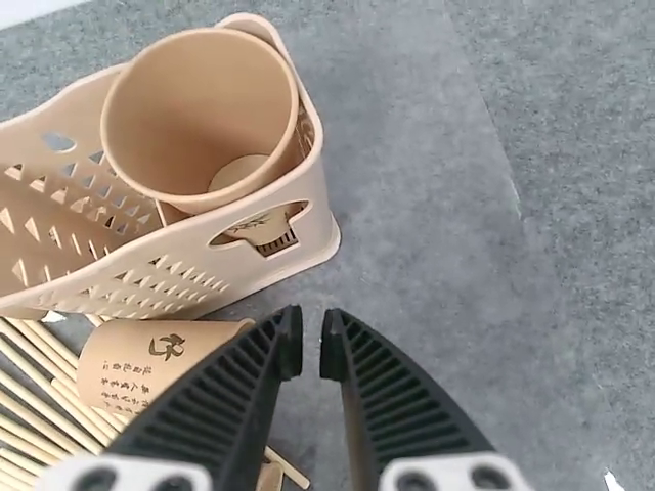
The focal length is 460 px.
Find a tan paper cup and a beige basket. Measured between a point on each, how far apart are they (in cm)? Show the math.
Tan paper cup: pixel (199, 120), depth ≈ 21.6 cm
Beige basket: pixel (92, 248), depth ≈ 26.9 cm
Offset in the image plane ≈ 9.8 cm
Depth offset = 26.9 - 21.6 = 5.3 cm
Distance = sqrt(offset in the image plane^2 + depth offset^2) = sqrt(9.8^2 + 5.3^2) = 11.1 cm
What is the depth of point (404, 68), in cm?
36.2
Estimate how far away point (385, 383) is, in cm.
10.1
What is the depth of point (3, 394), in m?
0.316
